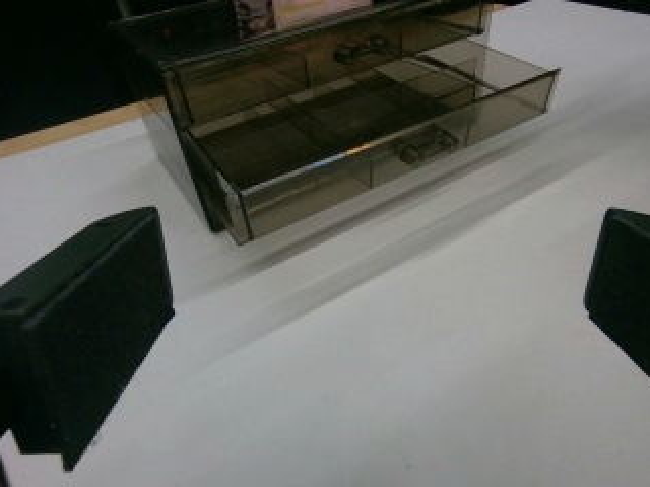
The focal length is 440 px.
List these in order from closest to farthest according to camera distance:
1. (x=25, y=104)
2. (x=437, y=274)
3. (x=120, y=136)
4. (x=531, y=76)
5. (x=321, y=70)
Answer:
(x=437, y=274)
(x=321, y=70)
(x=531, y=76)
(x=120, y=136)
(x=25, y=104)

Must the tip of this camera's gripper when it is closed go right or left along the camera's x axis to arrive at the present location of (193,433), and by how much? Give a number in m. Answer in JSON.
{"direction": "left", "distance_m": 0.069}

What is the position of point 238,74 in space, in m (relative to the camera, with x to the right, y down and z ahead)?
(-0.046, -0.092, 0.240)

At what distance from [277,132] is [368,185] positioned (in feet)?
0.243

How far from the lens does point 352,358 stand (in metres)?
0.204

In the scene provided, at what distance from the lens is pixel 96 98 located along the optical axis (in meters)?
1.608

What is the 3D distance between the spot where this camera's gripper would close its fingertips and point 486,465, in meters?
0.104

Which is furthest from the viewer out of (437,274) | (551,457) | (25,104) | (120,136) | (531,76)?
(25,104)

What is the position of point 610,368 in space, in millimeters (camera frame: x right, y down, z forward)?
(123, 54, 183)

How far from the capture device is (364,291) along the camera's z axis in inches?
9.27

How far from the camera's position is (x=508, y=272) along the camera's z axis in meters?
0.234

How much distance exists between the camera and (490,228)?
264 mm

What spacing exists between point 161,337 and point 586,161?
303 mm

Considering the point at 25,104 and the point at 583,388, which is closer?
the point at 583,388

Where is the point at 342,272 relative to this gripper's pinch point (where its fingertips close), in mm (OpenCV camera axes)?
(-5, 15, 138)

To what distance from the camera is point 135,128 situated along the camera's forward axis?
0.425 m

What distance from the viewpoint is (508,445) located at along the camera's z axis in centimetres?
16.4

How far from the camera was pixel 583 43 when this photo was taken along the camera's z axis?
49.9 centimetres

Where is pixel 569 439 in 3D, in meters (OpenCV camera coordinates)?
(0.094, 0.075, 0.163)

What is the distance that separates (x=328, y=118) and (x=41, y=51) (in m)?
1.643

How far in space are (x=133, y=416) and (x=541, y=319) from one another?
0.191 meters

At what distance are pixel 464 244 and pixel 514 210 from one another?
0.163 ft

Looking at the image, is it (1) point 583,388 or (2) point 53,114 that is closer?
(1) point 583,388

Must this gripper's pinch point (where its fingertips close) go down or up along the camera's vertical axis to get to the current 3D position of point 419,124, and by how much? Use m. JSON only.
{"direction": "up", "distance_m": 0.067}

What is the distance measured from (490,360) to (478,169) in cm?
16.6

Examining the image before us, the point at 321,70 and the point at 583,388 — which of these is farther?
the point at 321,70

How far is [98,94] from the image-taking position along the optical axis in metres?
1.600
